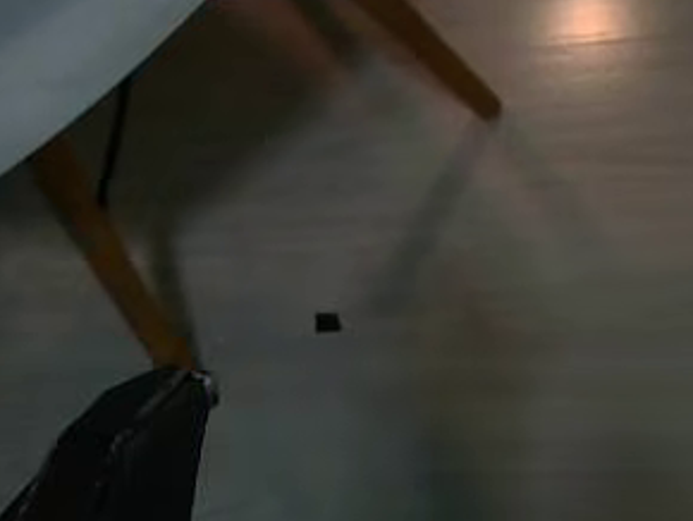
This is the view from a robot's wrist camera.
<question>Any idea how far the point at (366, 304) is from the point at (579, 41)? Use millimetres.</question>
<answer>310 millimetres</answer>
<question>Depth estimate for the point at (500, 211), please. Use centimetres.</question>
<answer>84.8 centimetres</answer>
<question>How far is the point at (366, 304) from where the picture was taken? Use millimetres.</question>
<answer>850 millimetres</answer>
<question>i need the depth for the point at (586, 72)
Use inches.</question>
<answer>34.3 inches</answer>
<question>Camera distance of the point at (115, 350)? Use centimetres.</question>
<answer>89.2 centimetres</answer>
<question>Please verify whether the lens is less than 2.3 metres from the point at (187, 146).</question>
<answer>yes</answer>
